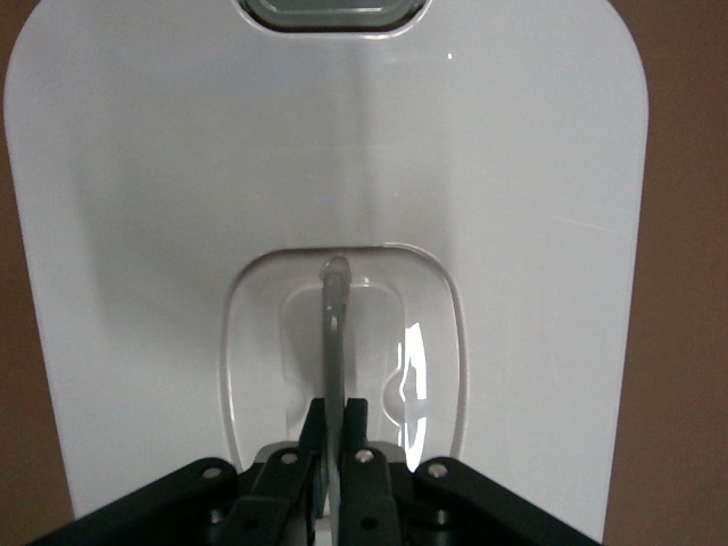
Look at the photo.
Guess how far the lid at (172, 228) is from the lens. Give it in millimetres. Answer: The range from the camera to the lid at (172, 228) is 190 millimetres.
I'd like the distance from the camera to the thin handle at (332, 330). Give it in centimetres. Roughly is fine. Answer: Measured from the camera, the thin handle at (332, 330) is 18 centimetres away.
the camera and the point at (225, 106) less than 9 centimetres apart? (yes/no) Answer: no
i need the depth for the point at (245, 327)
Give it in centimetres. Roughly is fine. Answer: Looking through the camera, the point at (245, 327) is about 20 centimetres away.
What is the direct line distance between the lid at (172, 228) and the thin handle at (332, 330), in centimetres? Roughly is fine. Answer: The straight-line distance between the lid at (172, 228) and the thin handle at (332, 330) is 8 centimetres.
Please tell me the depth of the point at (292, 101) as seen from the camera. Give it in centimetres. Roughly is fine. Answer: The camera sees the point at (292, 101) at a depth of 18 centimetres.
